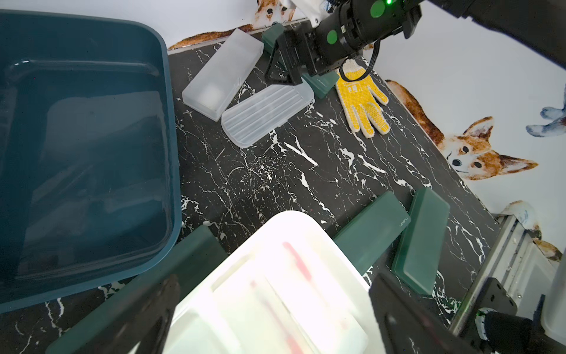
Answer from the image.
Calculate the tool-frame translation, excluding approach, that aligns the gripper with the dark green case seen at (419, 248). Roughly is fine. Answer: right: 27 centimeters and down: 20 centimeters
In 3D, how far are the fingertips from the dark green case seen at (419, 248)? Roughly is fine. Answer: 40 centimeters
